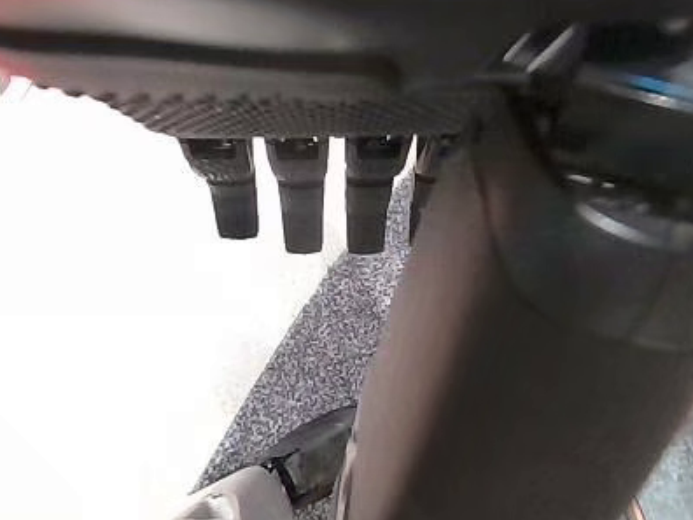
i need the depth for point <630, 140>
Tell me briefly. Approximately 64mm.
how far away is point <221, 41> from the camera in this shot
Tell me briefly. That's 61mm.
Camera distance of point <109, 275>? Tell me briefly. That's 628mm.
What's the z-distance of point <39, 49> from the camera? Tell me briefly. It's about 62mm away.
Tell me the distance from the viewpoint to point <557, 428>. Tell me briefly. Estimated at 80mm.
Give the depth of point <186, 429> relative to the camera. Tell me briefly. About 589mm from the camera.
